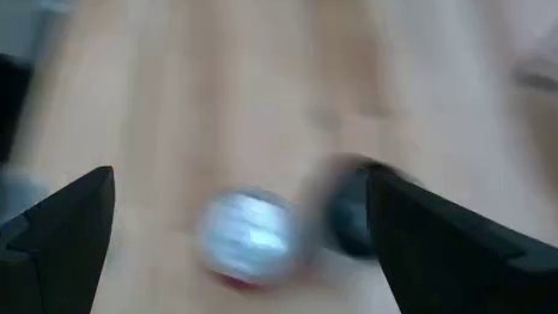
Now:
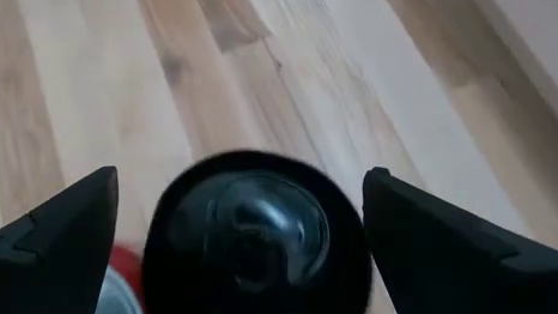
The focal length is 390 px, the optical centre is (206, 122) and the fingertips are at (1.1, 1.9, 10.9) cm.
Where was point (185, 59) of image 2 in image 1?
[332, 113]
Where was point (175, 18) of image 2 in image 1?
[334, 84]
